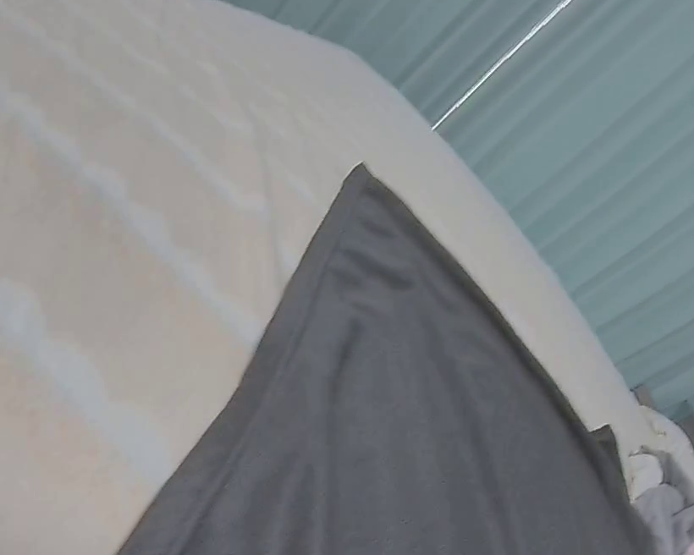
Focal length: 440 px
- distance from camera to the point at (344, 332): 22.9 centimetres
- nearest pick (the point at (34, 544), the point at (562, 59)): the point at (34, 544)
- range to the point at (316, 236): 27.9 centimetres
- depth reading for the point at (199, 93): 31.6 centimetres
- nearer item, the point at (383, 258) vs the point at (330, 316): the point at (330, 316)
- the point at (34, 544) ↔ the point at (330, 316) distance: 17.4 centimetres
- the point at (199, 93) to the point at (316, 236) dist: 14.8 centimetres
